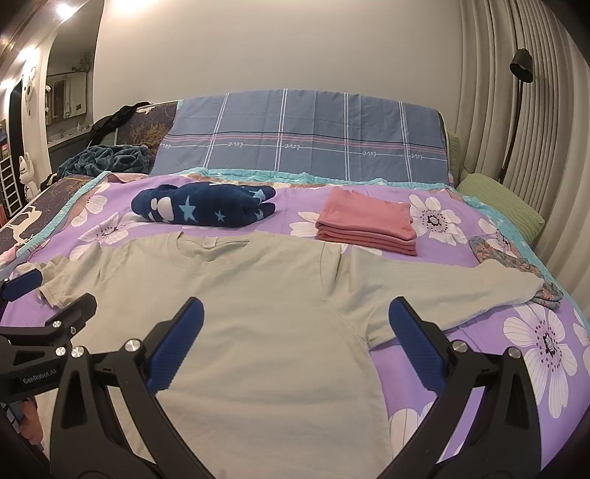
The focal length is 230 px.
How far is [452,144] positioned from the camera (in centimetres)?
99.1

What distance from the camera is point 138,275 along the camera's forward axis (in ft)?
0.966

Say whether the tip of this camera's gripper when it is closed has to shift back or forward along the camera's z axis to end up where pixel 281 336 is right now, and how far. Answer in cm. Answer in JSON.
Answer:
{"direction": "forward", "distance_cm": 10.3}

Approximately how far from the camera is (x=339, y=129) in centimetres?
96.1

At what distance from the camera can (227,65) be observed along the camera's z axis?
97.8cm

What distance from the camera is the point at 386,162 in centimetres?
95.4

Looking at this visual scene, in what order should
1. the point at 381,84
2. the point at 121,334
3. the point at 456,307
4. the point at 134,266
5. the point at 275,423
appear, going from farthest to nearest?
1. the point at 381,84
2. the point at 134,266
3. the point at 456,307
4. the point at 121,334
5. the point at 275,423

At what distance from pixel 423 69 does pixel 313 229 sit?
1354 mm

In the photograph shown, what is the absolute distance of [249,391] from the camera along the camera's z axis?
173 millimetres

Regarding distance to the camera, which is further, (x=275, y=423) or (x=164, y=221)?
(x=164, y=221)

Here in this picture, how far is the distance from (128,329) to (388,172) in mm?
1053

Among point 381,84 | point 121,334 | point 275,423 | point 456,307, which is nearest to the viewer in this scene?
point 275,423

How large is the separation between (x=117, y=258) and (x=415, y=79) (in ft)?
5.186

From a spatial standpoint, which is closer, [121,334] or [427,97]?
[121,334]

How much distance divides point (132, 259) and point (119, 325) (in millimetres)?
141

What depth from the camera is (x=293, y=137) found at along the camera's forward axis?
3.077 feet

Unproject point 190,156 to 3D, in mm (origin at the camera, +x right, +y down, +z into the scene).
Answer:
(-465, -342, 880)

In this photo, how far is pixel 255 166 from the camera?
90.3 centimetres

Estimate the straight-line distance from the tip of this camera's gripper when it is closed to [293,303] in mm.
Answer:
155

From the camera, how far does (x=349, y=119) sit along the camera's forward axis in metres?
0.966

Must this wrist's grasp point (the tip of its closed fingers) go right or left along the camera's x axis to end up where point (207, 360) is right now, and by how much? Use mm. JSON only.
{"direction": "left", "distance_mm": 95}

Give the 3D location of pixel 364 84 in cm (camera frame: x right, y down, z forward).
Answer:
(38.7, -83.4, 102.4)

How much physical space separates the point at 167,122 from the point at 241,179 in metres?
0.628

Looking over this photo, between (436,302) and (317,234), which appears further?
(317,234)

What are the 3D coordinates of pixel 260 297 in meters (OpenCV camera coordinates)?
(-0.045, 0.082, 0.284)

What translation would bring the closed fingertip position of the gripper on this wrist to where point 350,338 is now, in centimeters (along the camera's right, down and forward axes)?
(5.9, 7.8, 9.4)

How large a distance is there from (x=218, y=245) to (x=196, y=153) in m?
0.715
